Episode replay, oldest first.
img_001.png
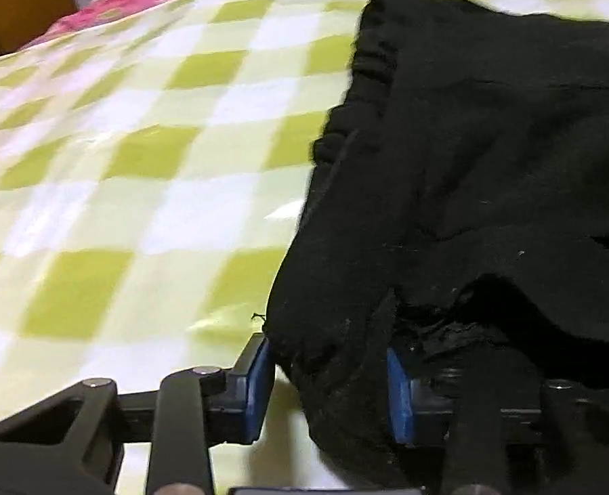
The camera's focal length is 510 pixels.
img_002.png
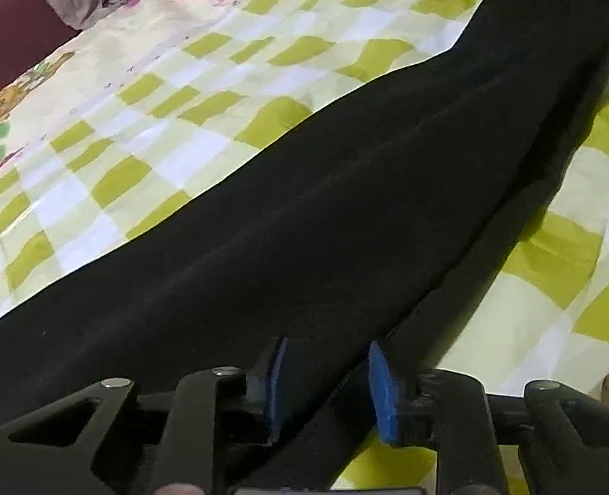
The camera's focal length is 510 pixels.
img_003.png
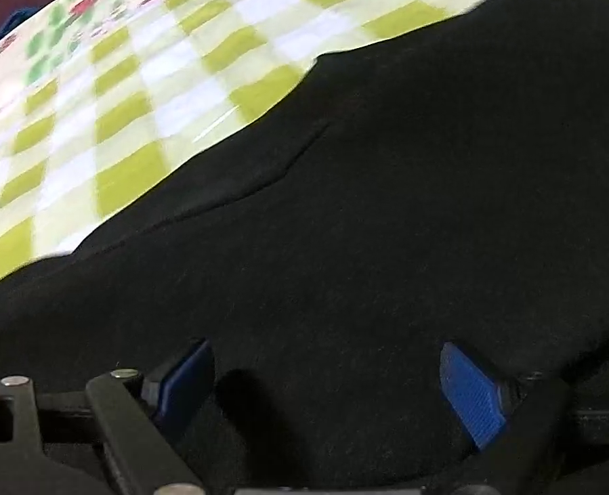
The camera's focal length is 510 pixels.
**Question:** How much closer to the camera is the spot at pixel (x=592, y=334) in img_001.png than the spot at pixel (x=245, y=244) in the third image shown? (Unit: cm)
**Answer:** 6.5 cm

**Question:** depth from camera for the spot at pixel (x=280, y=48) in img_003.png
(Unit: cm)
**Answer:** 36.1 cm

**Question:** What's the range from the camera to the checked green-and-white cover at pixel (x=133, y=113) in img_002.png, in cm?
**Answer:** 54.4 cm

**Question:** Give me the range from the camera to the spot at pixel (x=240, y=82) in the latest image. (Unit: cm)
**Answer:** 34.9 cm

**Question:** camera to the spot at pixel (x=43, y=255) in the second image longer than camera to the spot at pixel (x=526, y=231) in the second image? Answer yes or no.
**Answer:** yes

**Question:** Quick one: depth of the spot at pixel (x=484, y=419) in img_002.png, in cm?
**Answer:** 8.0 cm

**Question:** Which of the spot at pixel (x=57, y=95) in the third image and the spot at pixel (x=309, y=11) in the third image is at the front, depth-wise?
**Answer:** the spot at pixel (x=309, y=11) in the third image

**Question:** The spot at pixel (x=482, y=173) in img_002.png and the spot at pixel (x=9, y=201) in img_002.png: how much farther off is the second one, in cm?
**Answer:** 28.1 cm

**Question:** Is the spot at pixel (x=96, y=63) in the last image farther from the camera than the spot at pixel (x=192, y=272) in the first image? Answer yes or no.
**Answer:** yes

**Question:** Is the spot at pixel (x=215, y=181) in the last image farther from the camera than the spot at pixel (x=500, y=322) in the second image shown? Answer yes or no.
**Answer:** yes

